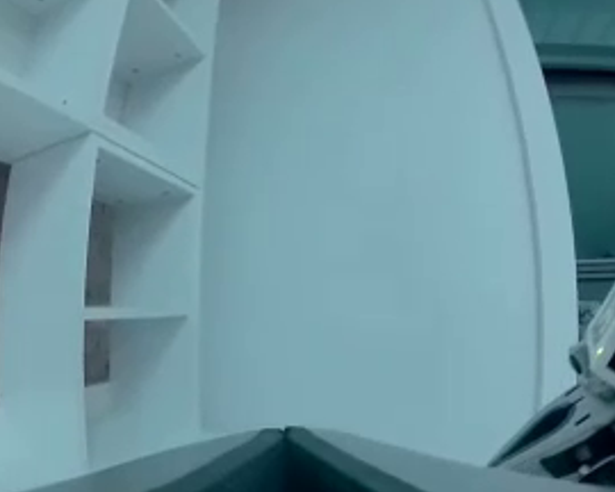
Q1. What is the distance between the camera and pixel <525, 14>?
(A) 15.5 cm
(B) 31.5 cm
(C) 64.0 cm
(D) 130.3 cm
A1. D

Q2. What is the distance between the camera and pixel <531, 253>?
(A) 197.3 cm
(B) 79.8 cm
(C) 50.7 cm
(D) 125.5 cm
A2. B

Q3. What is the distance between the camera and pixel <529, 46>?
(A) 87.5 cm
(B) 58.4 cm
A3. A

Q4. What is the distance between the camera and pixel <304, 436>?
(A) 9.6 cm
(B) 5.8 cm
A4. A

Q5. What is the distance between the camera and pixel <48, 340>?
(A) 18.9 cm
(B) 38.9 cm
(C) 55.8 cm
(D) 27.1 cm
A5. B

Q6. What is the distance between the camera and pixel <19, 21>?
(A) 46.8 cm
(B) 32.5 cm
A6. A

